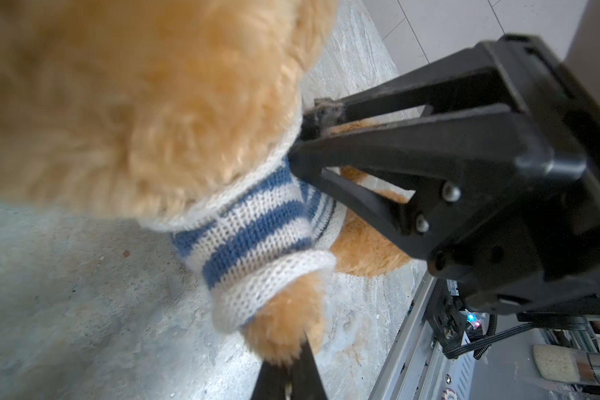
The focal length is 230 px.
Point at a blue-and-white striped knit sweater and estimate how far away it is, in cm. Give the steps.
Location: (265, 242)
Edge pixels: (236, 200), (290, 282)
Size in pixels = sqrt((290 - 236)^2 + (282 - 200)^2) = 98 px
True size: about 3.2 cm
Distance from the camera = focal length * true size / size in pixels = 230 * 3.2 / 98 = 7.5 cm
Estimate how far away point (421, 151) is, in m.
0.08
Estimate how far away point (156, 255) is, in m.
0.15
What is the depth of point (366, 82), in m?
0.42
